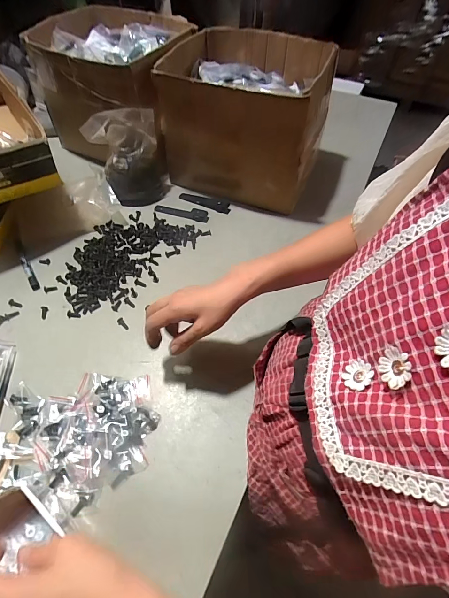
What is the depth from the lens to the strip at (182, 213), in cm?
71.7
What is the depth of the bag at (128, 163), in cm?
69.9
